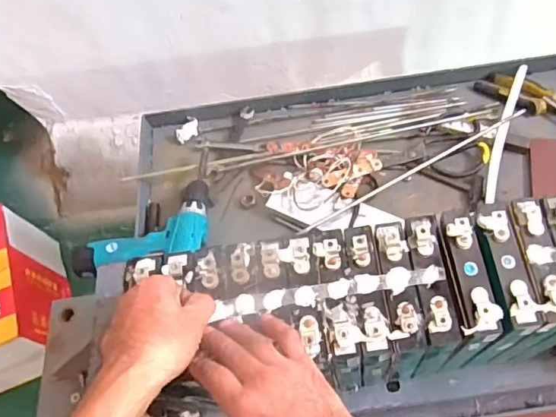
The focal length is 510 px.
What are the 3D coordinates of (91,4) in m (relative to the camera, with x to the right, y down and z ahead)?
(-0.447, -0.497, 1.303)

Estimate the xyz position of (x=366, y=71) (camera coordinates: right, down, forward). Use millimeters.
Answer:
(268, -407, 1495)

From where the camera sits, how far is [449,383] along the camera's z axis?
0.658 metres

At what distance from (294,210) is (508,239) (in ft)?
1.368

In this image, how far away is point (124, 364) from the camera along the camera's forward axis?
0.399 m

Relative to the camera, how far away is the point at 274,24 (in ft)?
4.495

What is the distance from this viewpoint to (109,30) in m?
1.368

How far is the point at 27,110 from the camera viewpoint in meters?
1.660

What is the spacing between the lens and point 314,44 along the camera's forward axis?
1.436m

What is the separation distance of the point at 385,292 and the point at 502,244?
0.434 ft

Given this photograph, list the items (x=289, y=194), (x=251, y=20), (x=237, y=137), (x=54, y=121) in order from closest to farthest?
(x=289, y=194), (x=237, y=137), (x=251, y=20), (x=54, y=121)

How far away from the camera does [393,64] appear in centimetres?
146.8

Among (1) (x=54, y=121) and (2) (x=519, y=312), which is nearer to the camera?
(2) (x=519, y=312)

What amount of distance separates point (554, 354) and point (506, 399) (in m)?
0.106

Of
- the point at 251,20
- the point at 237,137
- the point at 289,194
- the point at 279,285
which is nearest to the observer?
the point at 279,285

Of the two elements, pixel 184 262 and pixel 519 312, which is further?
pixel 184 262

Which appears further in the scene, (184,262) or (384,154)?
(384,154)

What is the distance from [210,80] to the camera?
1.486m

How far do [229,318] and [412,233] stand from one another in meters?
0.207

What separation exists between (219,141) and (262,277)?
0.497m

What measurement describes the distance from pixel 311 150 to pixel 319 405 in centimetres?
57.2

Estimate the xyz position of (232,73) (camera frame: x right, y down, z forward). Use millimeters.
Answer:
(-125, -387, 1481)

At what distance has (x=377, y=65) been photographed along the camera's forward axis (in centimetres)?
146.8
